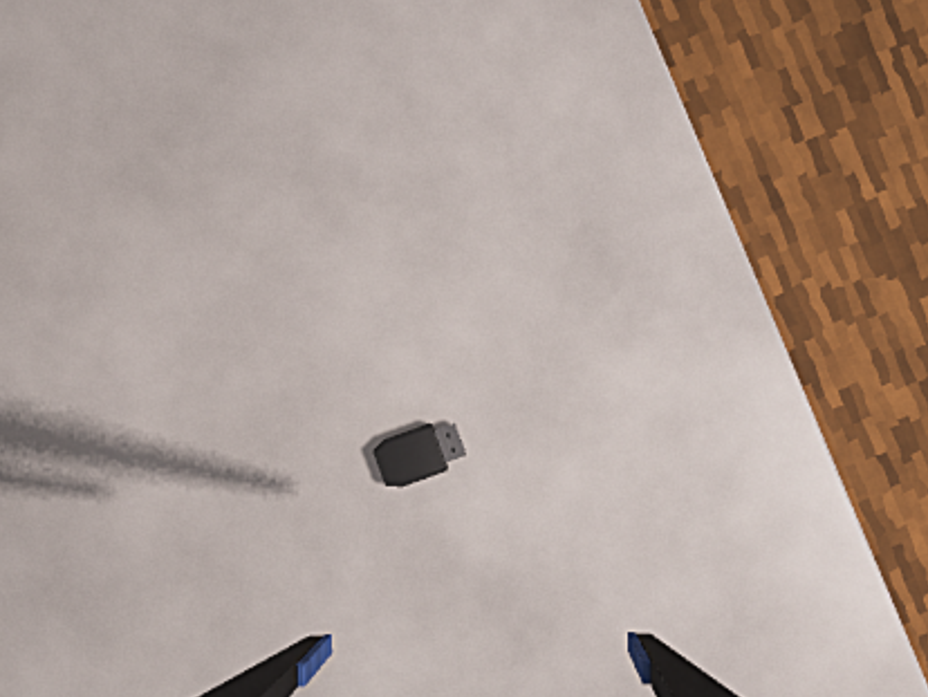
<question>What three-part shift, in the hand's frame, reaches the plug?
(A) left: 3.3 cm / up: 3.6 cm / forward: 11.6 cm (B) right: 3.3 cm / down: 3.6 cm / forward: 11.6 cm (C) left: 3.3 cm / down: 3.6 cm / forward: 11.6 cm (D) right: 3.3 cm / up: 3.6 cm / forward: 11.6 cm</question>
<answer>(A)</answer>
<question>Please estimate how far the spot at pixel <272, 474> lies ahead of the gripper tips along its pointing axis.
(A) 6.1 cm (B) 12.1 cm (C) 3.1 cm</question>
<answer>(B)</answer>
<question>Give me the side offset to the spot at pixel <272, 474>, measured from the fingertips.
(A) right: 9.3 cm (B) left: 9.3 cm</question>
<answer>(B)</answer>
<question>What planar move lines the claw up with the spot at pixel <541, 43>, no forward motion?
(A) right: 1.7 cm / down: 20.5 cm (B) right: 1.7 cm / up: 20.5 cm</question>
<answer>(B)</answer>
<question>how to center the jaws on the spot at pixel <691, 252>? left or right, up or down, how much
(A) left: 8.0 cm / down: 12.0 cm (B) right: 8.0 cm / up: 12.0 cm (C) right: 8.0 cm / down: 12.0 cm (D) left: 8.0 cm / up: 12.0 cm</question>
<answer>(B)</answer>
